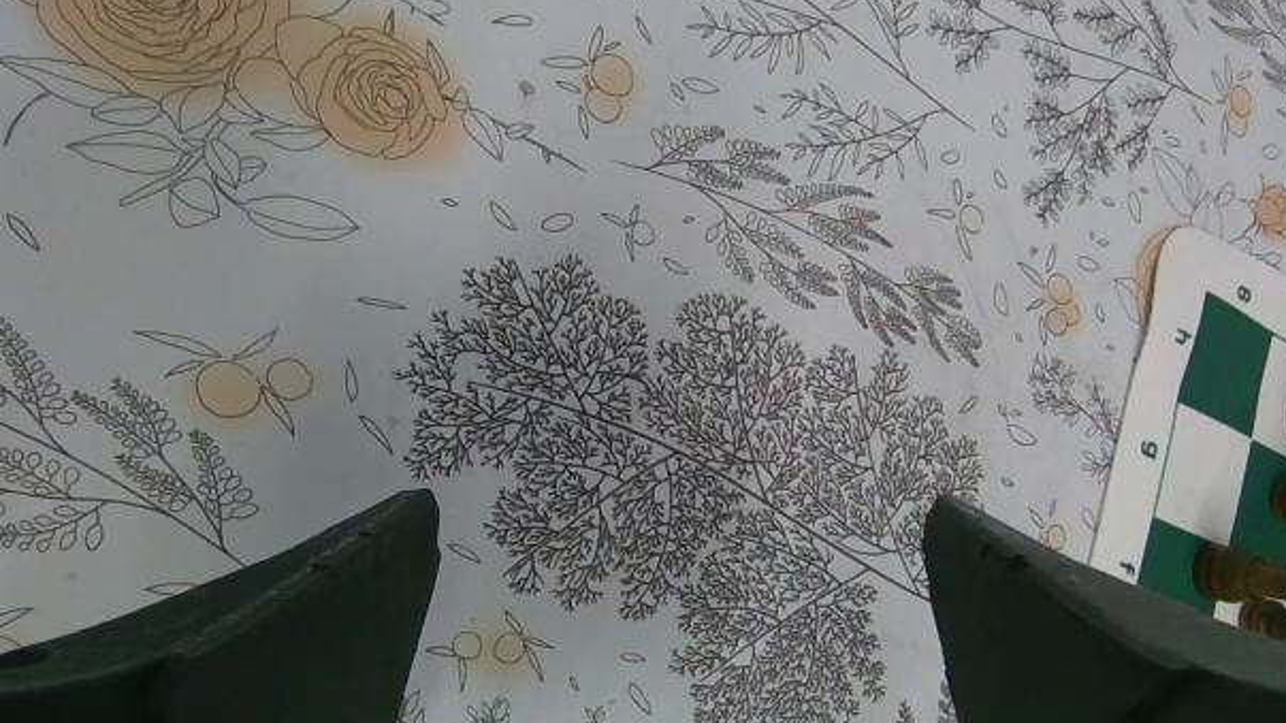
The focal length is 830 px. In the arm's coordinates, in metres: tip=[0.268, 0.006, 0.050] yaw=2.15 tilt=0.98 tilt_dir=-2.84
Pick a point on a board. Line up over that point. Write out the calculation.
Board: pixel (1240, 340)
Going straight down, the gripper lands at: (605, 501)
Offset right in the picture ≈ 0.215 m
Offset up in the picture ≈ 0.051 m
Picture right, in the arm's axes = (cos(yaw), sin(yaw)) = (cos(2.15), sin(2.15)) = (-0.547, 0.837)
Picture up, in the arm's axes = (-sin(yaw), cos(yaw)) = (-0.837, -0.547)
Move = offset right × picture right + offset up × picture up = 0.215 × (-0.547, 0.837) + 0.051 × (-0.837, -0.547) = (-0.160, 0.152) m
Target = tip + move = (0.268, 0.006) + (-0.160, 0.152) = (0.108, 0.158) m
Distance to move = √((-0.160)² + 0.152²) = 0.221 m
Lined up before the move (within 0.02 m)? 0.221 ≥ 0.02, so no
